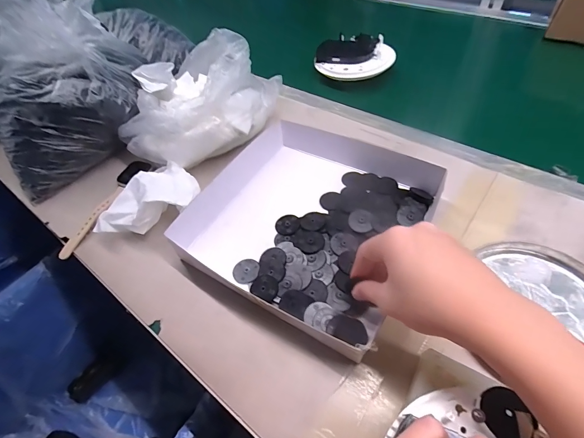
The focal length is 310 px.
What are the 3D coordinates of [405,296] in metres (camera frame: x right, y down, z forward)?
(0.069, 0.047, 0.191)

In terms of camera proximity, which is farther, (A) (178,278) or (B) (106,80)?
(B) (106,80)

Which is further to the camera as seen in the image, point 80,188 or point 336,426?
point 80,188

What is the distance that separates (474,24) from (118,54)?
2.283 feet

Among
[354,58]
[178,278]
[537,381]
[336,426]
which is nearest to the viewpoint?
[537,381]

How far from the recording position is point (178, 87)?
40.3cm

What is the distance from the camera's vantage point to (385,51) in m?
0.49

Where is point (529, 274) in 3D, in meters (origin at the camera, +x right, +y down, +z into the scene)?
(0.214, 0.050, 0.284)

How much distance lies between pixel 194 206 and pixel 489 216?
0.999 ft

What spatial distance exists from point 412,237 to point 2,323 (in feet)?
2.15

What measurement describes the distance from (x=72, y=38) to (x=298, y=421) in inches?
18.70

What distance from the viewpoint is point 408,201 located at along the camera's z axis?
0.33 metres

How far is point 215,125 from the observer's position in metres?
0.37

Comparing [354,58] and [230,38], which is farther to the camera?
[354,58]

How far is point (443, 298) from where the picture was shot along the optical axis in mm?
176

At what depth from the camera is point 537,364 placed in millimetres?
147

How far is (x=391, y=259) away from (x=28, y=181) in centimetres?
42.2

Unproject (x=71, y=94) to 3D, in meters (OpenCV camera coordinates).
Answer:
(-0.241, -0.136, 0.343)

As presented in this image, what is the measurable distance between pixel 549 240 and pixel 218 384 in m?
0.33

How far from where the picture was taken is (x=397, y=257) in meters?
0.20

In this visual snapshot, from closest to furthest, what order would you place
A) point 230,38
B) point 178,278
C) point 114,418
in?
1. point 178,278
2. point 230,38
3. point 114,418

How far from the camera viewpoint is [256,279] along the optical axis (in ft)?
0.98

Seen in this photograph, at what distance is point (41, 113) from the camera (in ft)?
1.20
